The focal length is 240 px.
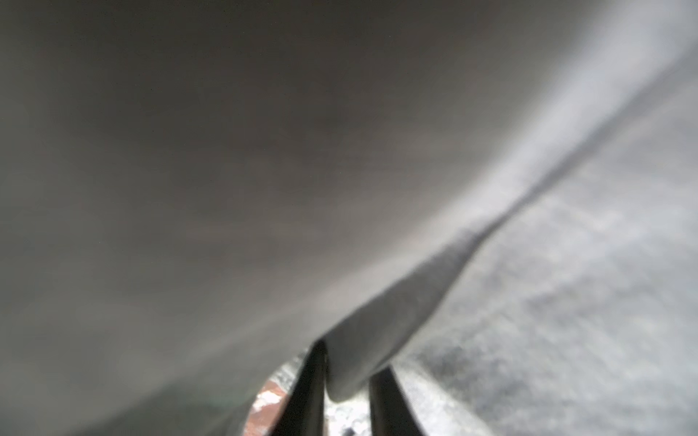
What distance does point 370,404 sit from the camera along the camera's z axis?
0.221 ft

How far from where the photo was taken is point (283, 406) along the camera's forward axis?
65 millimetres

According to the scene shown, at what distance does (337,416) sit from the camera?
110 millimetres

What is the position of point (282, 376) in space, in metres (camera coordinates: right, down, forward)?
(-0.031, 0.070, 0.116)

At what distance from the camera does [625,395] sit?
0.055 meters

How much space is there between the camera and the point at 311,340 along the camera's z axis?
0.099m

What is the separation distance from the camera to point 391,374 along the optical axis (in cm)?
7.4

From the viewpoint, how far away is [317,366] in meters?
0.078

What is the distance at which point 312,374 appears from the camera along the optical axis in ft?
0.244

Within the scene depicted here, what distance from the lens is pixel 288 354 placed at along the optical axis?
0.328 ft

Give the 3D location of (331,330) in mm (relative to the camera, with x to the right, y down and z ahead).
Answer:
(-6, 43, 98)

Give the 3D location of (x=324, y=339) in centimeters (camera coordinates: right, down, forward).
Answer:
(-0.9, 4.6, 9.9)
